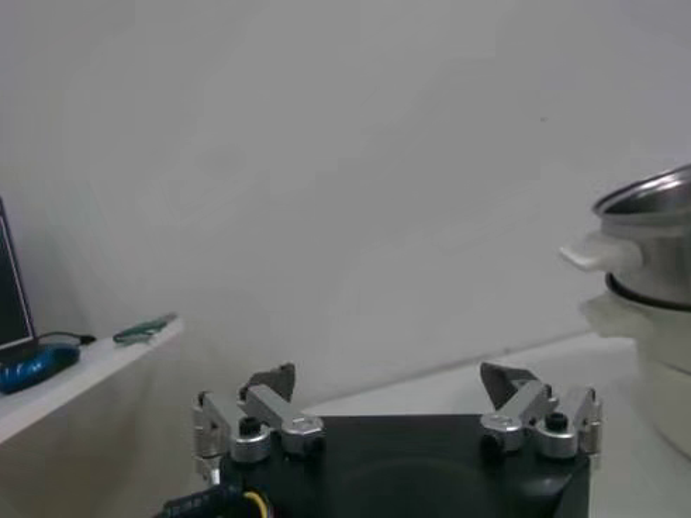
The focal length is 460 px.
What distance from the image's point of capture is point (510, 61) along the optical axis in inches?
25.14

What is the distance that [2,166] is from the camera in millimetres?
814

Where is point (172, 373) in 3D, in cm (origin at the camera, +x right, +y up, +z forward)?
(-30.2, -20.1, 81.8)

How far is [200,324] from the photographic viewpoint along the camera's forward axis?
792 millimetres

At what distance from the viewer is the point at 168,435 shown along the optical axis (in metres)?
0.840

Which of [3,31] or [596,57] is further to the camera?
[3,31]

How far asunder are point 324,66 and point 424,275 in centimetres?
34.5

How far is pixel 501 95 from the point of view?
64.8cm

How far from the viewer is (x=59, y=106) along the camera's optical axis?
776mm

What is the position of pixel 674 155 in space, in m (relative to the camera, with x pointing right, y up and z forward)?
(0.460, 0.144, 0.621)

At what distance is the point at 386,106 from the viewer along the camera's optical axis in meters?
0.679

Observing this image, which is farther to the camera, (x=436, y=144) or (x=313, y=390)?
(x=313, y=390)

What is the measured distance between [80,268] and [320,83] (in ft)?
1.704

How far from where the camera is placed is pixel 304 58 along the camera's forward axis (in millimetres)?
689

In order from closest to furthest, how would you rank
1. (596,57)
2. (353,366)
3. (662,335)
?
(662,335)
(596,57)
(353,366)

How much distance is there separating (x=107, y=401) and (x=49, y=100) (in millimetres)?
528

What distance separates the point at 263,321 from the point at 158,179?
288mm

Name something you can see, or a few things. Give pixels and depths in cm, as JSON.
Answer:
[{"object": "side table", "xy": [65, 380], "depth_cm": 47.0}]
